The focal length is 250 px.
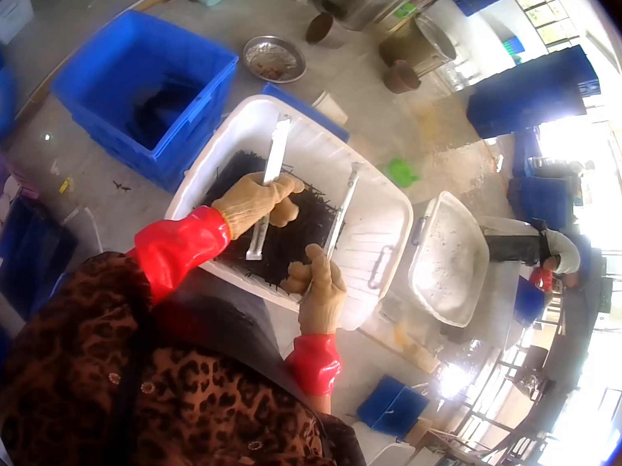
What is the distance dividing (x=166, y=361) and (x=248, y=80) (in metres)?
1.537

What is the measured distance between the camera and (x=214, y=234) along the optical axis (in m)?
0.346

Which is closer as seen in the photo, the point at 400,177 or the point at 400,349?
the point at 400,177

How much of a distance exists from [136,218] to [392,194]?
3.729ft

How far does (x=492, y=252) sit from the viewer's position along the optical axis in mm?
1394

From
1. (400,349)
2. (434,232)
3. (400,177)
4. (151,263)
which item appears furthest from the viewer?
(400,349)

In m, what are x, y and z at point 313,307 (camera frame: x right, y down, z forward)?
(0.005, 0.122, 0.401)

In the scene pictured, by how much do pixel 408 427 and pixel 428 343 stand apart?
687mm

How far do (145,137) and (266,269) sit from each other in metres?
0.685

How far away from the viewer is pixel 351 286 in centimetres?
91.2

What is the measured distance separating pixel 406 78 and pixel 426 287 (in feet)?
4.891

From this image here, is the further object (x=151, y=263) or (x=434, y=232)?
(x=434, y=232)

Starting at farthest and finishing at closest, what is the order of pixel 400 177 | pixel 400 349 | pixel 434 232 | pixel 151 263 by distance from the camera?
pixel 400 349 > pixel 400 177 > pixel 434 232 > pixel 151 263

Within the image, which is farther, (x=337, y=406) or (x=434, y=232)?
(x=337, y=406)

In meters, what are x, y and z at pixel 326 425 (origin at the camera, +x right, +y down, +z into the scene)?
(0.029, 0.284, 0.292)

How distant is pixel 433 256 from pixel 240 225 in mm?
1164

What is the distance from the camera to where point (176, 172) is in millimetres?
798

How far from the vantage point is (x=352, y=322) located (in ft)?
2.466

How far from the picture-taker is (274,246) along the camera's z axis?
951mm

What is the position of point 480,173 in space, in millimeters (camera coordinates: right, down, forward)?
(1840, -639, 2222)

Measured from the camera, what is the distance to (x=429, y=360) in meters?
1.676

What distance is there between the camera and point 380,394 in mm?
1409

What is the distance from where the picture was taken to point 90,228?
0.877m
